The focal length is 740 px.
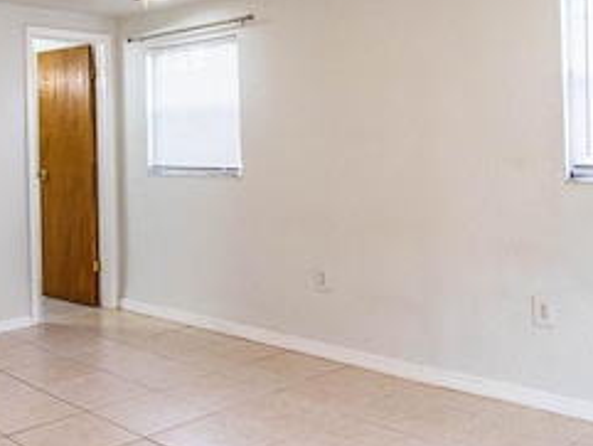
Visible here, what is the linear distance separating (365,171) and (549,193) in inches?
37.6

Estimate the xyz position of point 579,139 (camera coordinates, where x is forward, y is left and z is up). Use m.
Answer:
(3.50, -1.21, 0.39)

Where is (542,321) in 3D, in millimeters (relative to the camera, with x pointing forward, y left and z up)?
(3649, -1073, -426)

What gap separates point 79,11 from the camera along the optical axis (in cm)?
496

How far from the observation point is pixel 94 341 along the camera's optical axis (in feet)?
15.0

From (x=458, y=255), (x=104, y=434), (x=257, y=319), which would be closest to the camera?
(x=104, y=434)

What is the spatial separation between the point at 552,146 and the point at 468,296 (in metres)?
0.83

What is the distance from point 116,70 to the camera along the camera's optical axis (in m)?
5.36

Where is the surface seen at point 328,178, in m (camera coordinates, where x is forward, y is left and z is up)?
(4.29, -0.16, 0.26)

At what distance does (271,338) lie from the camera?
4.62 metres

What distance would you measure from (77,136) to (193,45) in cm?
123

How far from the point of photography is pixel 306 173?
4.38m

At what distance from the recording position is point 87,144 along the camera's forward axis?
17.6 ft

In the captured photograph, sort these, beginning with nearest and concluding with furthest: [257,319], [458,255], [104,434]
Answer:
[104,434] < [458,255] < [257,319]

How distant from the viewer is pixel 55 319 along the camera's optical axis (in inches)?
202

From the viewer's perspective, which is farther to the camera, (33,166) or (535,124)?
(33,166)

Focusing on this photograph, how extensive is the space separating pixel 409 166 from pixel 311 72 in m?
0.82

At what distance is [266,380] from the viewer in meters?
3.93

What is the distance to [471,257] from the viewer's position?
12.5 feet

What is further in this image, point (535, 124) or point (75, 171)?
point (75, 171)

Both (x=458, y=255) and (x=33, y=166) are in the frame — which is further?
(x=33, y=166)

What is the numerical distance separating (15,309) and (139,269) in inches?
37.6

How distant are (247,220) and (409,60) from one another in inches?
57.6
